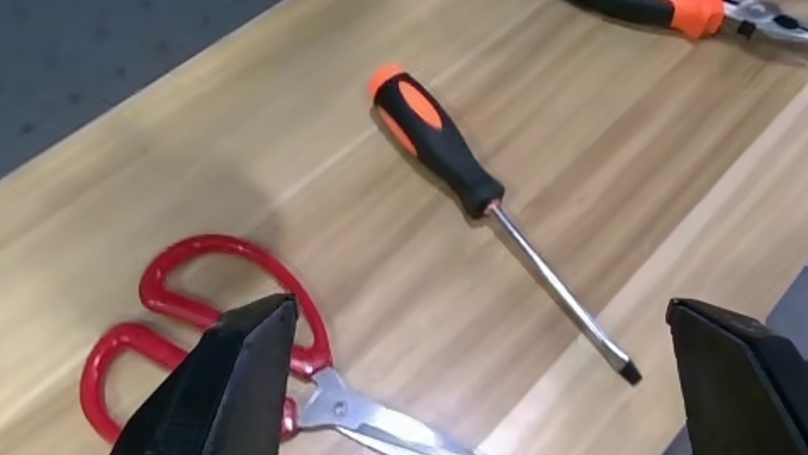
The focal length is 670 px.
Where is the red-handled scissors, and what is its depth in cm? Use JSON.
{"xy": [335, 406], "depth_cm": 25.2}
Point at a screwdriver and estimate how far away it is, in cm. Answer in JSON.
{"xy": [411, 112], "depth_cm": 30.0}
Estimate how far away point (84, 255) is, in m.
0.28
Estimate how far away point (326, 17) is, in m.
0.35
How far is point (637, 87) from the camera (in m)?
0.34
